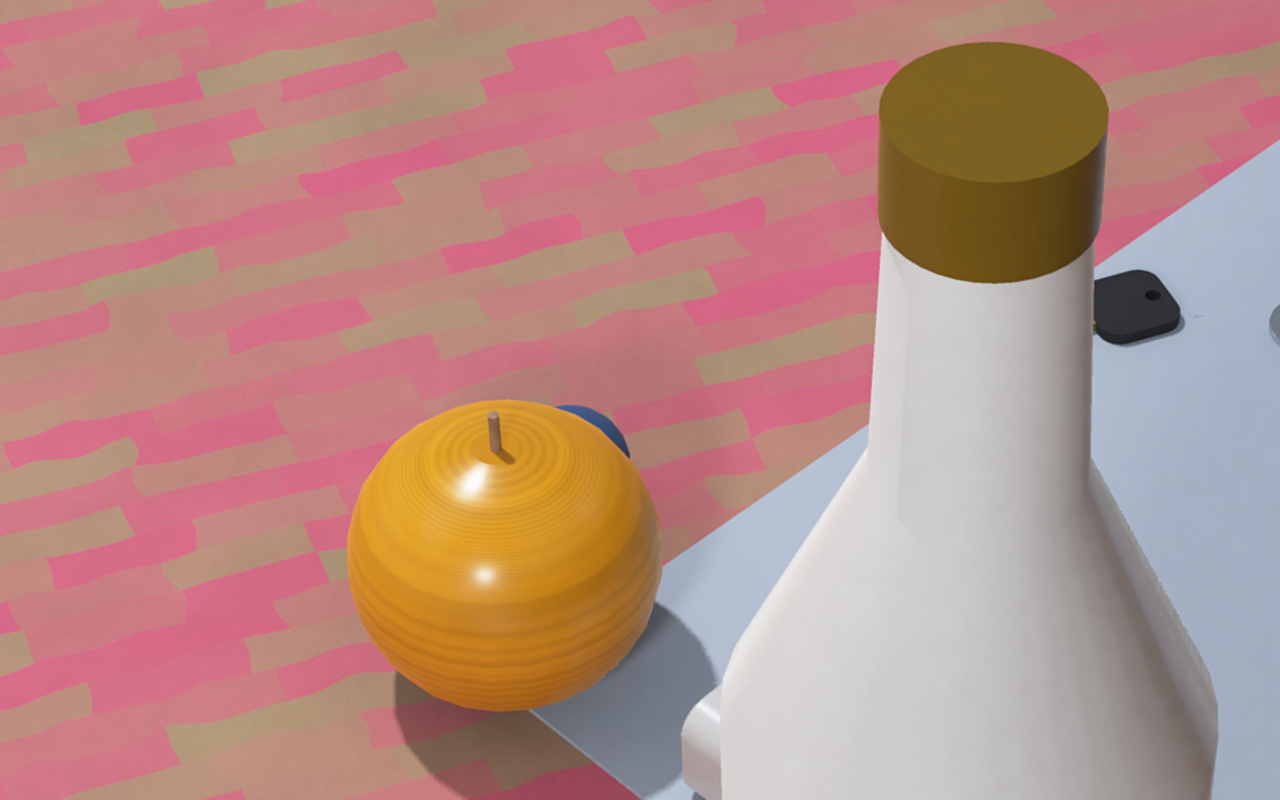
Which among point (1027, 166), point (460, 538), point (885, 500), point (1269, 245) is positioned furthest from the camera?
point (1269, 245)

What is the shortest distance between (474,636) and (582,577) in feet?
0.086

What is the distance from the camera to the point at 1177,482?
2.737ft

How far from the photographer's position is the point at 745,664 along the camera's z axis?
530mm

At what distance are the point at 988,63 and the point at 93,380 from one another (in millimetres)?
453

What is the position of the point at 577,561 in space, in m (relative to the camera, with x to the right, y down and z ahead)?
(-0.013, 0.035, 0.747)

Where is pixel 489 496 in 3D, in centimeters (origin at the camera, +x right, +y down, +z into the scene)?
(-3.2, 2.1, 74.8)

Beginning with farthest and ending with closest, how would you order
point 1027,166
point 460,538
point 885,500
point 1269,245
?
point 1269,245, point 460,538, point 885,500, point 1027,166

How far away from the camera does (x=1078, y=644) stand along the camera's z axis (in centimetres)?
49.7

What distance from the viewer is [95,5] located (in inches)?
39.18

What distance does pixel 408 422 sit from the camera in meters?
0.861

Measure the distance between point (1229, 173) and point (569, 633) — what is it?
26.6 cm

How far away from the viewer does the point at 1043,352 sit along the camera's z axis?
468 millimetres

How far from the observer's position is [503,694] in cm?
76.0

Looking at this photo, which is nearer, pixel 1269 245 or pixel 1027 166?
pixel 1027 166

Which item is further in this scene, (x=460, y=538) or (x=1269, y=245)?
(x=1269, y=245)

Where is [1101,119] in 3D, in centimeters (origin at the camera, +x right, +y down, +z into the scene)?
(6.0, -3.6, 45.5)

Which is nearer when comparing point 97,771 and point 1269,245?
point 97,771

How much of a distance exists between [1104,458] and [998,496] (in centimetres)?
36.4

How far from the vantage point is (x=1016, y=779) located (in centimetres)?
50.0

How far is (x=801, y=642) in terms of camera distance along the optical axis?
51.1cm

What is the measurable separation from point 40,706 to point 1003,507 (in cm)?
36.7

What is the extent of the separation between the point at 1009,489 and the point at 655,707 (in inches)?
12.34
